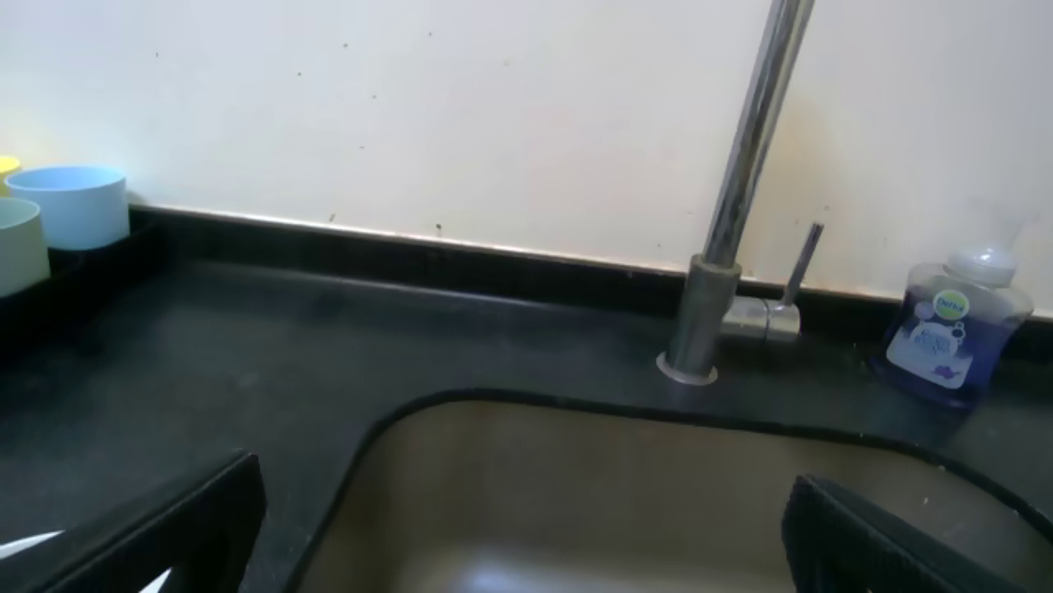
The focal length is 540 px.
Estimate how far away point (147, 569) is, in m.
0.069
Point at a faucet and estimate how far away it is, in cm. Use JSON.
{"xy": [714, 313], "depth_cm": 40.0}
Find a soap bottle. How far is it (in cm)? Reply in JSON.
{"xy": [963, 312], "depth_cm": 42.1}
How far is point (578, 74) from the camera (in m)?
0.445
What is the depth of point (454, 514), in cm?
37.2
